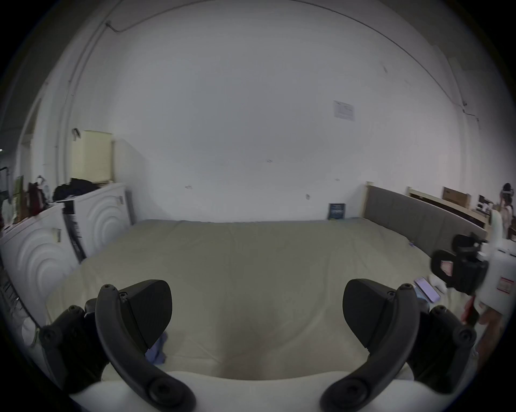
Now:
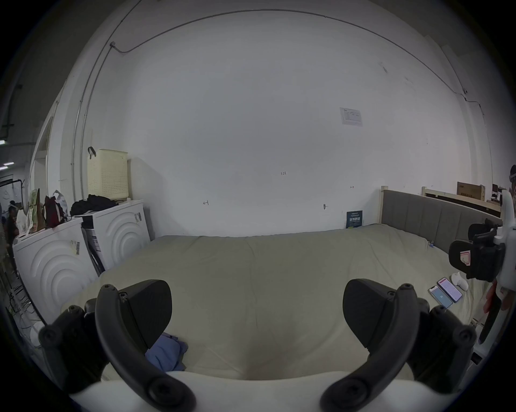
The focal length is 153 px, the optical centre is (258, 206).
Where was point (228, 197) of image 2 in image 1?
[211, 182]
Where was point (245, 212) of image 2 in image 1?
[227, 198]
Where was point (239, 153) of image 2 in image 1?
[226, 138]
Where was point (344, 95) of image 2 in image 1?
[338, 88]
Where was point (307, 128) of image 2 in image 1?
[297, 117]
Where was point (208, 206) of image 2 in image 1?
[191, 191]
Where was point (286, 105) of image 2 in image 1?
[277, 92]
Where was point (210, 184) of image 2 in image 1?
[194, 168]
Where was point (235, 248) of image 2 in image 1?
[216, 234]
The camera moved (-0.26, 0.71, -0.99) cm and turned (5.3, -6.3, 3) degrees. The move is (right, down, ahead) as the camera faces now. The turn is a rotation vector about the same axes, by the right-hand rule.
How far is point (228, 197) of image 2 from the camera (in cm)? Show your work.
In image 1: (211, 182)
Lens distortion: small
Corrected for the turn = (211, 182) rotated by (-5.3, 6.3, -3) degrees = (228, 199)
Shift in y = 199 − 197 = 2 px, too small to triangulate
Depth ≈ 121.2 cm
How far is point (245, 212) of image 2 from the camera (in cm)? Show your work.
In image 1: (227, 198)
Lens distortion: small
Corrected for the turn = (227, 198) rotated by (-5.3, 6.3, -3) degrees = (244, 213)
Shift in x = 244 − 245 = -1 px, too small to triangulate
Depth ≈ 122.6 cm
